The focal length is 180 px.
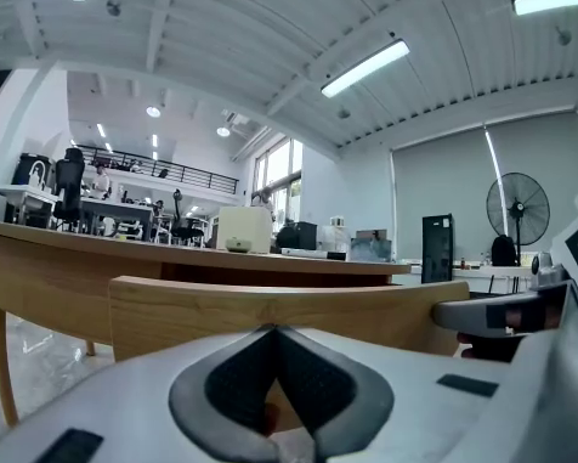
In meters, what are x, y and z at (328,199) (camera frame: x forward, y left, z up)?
(4.220, -0.918, 0.733)

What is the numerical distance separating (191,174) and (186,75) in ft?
12.35

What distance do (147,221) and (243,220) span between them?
65.85 inches

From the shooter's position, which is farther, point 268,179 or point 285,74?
point 268,179

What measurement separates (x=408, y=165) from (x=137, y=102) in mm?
7813

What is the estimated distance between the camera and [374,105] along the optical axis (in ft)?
8.56

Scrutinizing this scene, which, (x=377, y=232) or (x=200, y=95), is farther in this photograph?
(x=377, y=232)

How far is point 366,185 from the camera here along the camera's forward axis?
3.52 m

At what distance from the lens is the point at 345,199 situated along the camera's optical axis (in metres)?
3.86

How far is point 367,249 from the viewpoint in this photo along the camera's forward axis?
2.75m

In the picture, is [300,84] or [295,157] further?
[295,157]

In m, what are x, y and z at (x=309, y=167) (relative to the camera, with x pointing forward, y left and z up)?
(4.847, -0.553, 1.743)

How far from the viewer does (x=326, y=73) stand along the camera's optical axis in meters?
2.09

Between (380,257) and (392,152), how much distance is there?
2.13m

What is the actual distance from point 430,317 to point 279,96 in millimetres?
3218

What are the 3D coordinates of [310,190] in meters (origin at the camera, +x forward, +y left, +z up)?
(4.711, -0.554, 1.070)

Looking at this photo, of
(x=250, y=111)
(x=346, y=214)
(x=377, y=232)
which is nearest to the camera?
(x=250, y=111)

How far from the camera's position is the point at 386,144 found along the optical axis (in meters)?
3.22

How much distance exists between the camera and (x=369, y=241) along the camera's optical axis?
2745 millimetres

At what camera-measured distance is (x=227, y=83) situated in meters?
2.29

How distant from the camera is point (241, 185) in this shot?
6311 mm

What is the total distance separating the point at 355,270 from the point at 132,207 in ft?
6.44

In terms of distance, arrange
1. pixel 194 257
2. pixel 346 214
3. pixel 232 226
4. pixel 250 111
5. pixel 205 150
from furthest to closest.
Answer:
pixel 205 150 → pixel 346 214 → pixel 250 111 → pixel 232 226 → pixel 194 257
